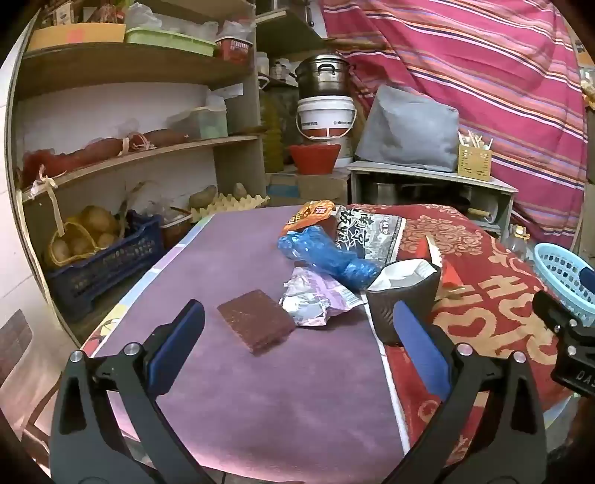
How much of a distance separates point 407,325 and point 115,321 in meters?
0.346

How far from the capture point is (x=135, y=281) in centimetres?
45.7

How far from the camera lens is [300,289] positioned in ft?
0.846

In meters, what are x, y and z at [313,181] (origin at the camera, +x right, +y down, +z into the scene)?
(0.060, -0.216, 0.868)

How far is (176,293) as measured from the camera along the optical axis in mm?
298

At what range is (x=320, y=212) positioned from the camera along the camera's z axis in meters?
0.327

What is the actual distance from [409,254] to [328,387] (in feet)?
0.901

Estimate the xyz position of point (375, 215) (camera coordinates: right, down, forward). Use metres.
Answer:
(0.113, -0.031, 0.319)

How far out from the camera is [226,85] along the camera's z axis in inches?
31.33

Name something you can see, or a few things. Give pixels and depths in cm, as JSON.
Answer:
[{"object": "black-and-white packet", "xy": [368, 233], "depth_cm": 31.8}, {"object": "crumpled silver wrapper", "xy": [316, 302], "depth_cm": 23.4}, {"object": "brown block", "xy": [257, 322], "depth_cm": 22.6}, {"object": "table", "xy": [260, 391], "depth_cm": 16.6}, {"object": "blue plastic bag", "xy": [327, 257], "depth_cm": 25.3}, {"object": "orange packet", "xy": [311, 216], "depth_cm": 33.7}]

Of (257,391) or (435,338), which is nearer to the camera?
(435,338)

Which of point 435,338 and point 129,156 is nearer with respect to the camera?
point 435,338

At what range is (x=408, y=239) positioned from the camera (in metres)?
0.409

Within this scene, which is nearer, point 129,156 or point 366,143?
point 129,156

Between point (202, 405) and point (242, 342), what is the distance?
0.276 feet

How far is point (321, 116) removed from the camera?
993mm

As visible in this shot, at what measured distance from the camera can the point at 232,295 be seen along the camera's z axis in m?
0.296

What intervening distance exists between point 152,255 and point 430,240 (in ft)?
1.972
